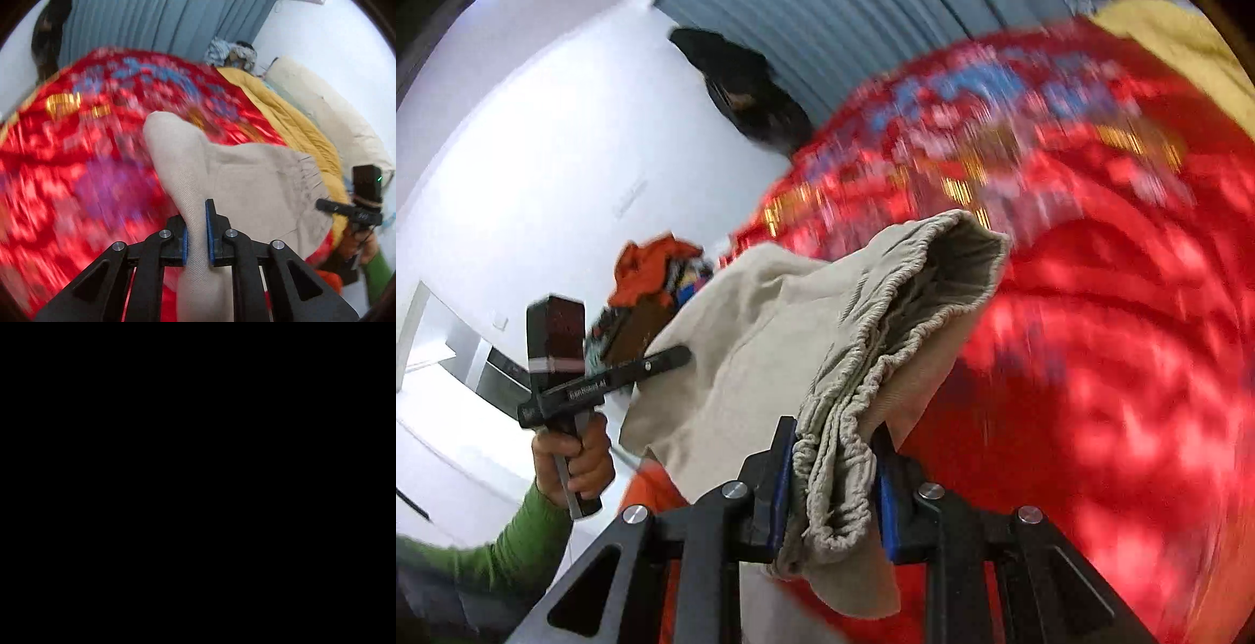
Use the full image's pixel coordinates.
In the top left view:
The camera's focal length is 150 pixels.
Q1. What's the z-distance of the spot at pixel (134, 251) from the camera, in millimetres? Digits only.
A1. 67

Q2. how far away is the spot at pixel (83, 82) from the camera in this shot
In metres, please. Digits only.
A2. 0.470

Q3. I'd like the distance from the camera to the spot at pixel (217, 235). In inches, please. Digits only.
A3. 3.1

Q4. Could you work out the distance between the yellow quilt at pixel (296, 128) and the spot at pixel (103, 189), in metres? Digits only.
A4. 1.025

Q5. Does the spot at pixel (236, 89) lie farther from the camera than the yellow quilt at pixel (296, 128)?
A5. yep

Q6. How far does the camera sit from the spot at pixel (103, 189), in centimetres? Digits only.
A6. 25.8

